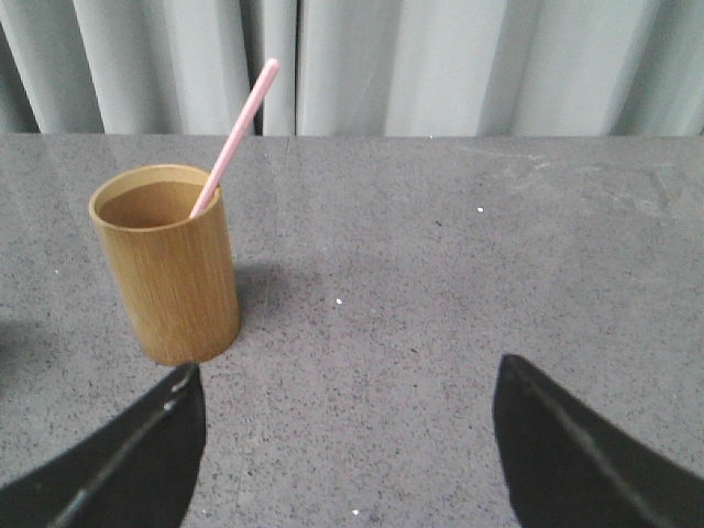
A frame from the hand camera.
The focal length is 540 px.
1. depth check: the spot at pixel (58,311) beyond the chopstick at (237,132)? (yes/no)
yes
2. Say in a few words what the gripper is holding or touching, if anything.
Nothing
3. Tell me how far it is between the chopstick at (237,132) and the spot at (168,265). [metres] Number only.
0.094
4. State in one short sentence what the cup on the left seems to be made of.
It seems to be made of bamboo or wood.
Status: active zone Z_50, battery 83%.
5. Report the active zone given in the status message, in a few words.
Z_50
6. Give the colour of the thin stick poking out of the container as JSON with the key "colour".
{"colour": "pink"}
